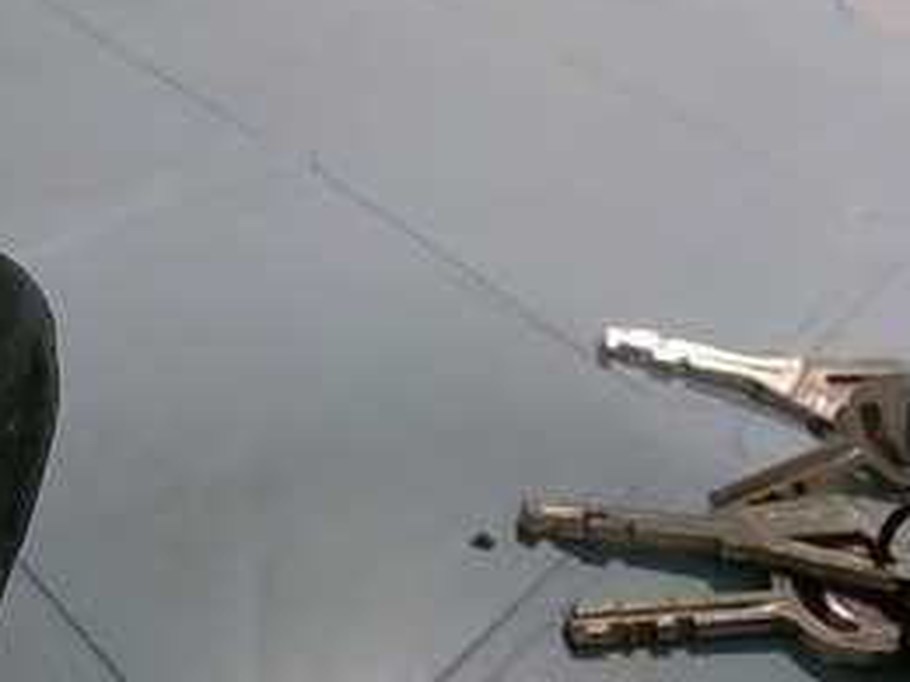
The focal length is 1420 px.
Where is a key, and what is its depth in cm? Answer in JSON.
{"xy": [841, 627], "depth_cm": 19.8}
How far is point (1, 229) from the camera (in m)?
0.263
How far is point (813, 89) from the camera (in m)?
0.407
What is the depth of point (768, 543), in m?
0.210
